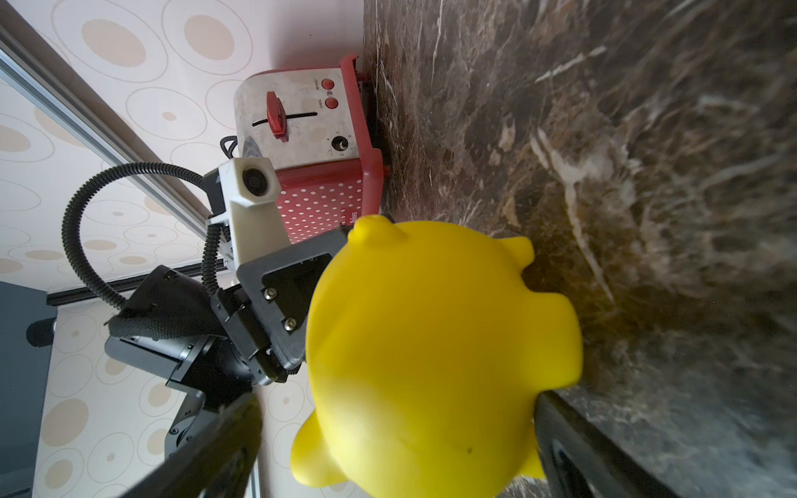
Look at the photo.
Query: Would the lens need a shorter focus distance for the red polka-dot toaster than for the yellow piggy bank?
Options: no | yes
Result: no
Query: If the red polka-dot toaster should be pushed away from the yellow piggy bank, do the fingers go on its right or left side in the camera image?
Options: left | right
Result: right
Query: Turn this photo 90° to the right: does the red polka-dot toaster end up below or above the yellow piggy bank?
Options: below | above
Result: above
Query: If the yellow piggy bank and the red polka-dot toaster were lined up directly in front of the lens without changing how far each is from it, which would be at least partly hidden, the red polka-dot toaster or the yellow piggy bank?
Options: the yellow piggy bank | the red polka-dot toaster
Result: the red polka-dot toaster
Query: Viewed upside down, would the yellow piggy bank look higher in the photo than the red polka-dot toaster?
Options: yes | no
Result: yes
